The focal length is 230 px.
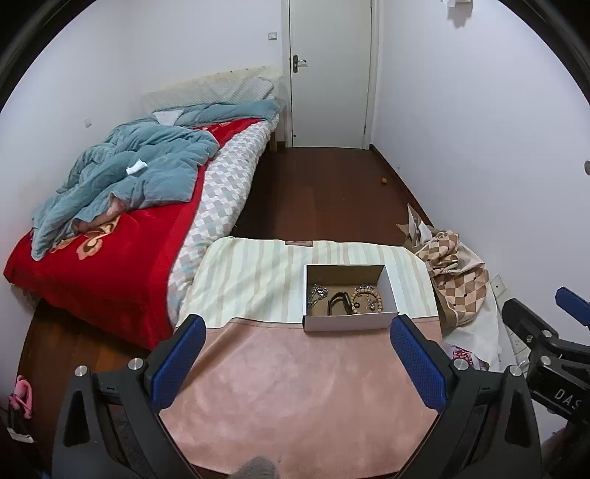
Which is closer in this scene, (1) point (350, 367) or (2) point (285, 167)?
(1) point (350, 367)

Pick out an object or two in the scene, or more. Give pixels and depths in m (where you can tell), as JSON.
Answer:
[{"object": "door", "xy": [328, 73], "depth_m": 1.722}, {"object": "black wristband", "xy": [339, 302], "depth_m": 0.484}, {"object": "pink cloth", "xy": [295, 386], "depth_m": 0.357}, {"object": "red blanket", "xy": [102, 265], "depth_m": 0.480}, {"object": "wooden bead bracelet", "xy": [366, 300]}, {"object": "striped cloth", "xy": [250, 280], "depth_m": 0.523}]

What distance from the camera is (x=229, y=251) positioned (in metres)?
0.59

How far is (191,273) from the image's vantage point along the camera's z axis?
53.2 centimetres

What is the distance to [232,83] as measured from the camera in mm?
1684

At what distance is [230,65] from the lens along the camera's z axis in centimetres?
158.8

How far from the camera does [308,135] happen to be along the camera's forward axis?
2242 mm

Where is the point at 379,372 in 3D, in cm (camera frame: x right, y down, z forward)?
(16.0, 23.5, 36.8)

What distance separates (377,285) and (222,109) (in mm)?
1946

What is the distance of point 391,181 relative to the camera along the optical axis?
71.15 inches

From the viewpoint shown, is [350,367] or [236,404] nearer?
[236,404]

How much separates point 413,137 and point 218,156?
4.442ft

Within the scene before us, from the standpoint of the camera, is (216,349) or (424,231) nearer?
(216,349)

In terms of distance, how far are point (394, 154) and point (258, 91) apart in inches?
54.74

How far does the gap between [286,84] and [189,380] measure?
2.37 metres

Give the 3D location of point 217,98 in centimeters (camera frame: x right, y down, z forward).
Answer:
(-78.6, -149.7, 176.7)

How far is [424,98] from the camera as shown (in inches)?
42.28

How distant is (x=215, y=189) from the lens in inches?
30.89
